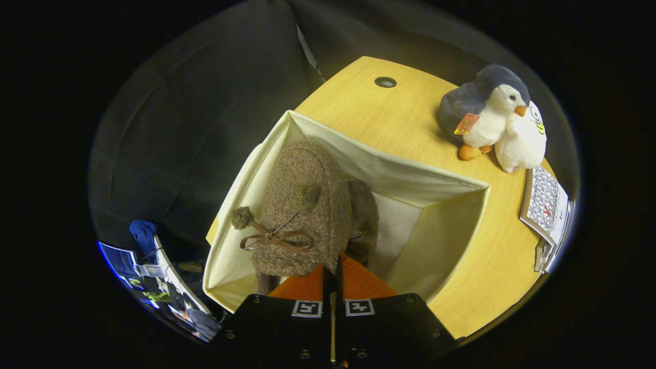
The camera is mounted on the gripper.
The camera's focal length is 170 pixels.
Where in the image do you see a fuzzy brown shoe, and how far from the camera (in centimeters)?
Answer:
column 302, row 205, 12 cm
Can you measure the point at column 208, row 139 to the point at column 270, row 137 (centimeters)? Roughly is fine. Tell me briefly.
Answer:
About 59 cm.
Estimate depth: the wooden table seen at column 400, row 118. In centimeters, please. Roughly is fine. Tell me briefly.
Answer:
Close to 30 cm.
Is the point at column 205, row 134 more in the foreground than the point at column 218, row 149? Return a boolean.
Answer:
true
